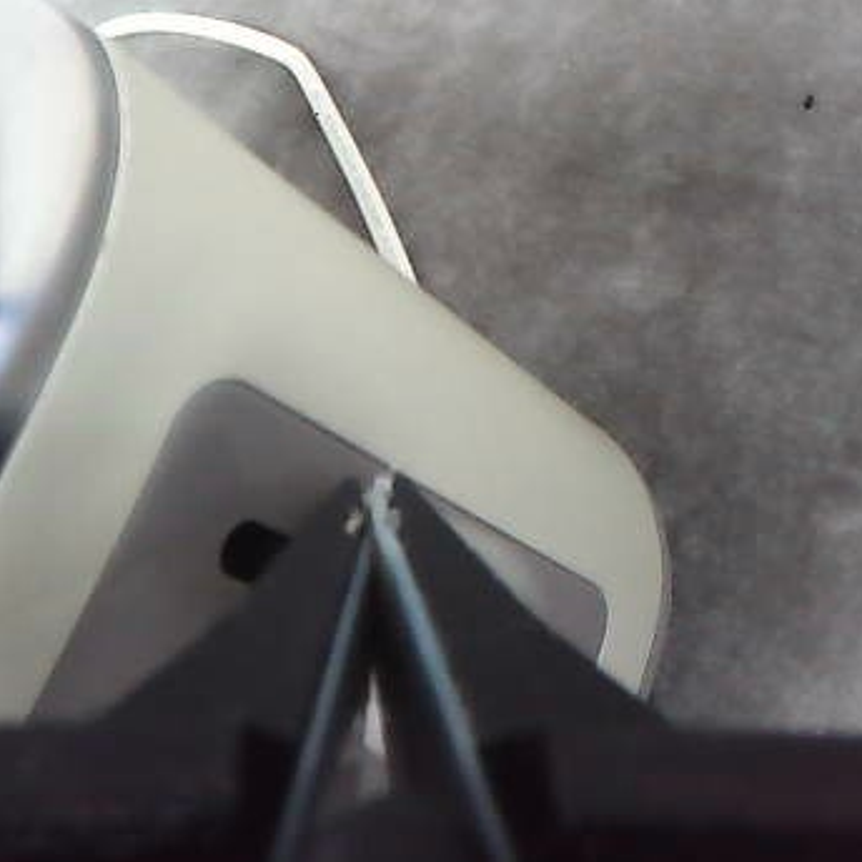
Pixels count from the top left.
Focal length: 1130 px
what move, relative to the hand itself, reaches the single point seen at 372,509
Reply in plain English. 0.1 cm left, 0.7 cm up and 0.1 cm back, gripper frame.
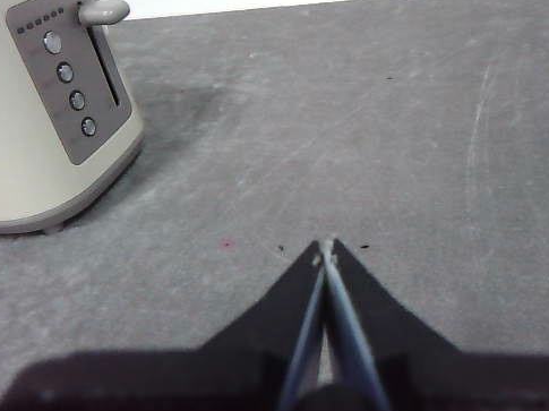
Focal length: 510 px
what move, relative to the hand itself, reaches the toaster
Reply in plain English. 18.5 cm left, 0.3 cm up and 20.4 cm forward, gripper frame.
